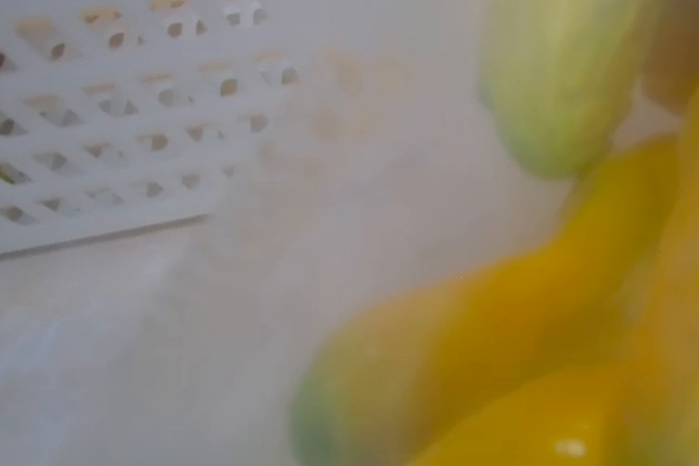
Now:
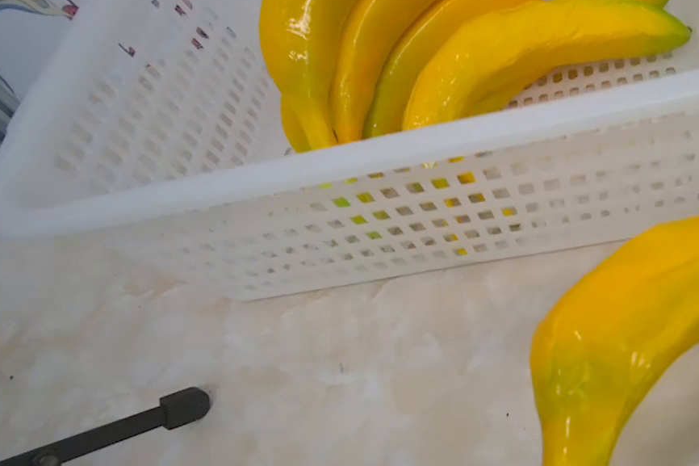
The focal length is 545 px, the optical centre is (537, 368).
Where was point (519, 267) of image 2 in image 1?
[28, 273]
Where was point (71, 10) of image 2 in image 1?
out of view
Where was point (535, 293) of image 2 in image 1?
[47, 322]
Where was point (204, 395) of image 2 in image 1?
out of view
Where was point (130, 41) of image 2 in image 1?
out of view
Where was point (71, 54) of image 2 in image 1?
out of view
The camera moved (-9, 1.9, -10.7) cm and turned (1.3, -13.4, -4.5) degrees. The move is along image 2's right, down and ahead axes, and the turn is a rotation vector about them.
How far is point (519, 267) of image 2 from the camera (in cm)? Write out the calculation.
Match in image 1: (28, 273)
Lens distortion: small
Corrected for the turn = (28, 273) rotated by (-1.3, 13.4, 4.5) degrees = (235, 271)
Shift in x = 235 - 519 = -284 px
Pixels from centre = 235 - 537 = -302 px
Depth = (focal length × move right - pixels from centre × move ahead) / shift = (545 × (-9) - (-302) × (-10.7)) / (-284) = (-4905 - 3231.4) / (-284) = -8136.4 / (-284) = 28.6 cm
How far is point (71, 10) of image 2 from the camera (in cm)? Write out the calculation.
Match in image 1: out of view, so can't triangulate
Depth by eye ≈ 44.7 cm
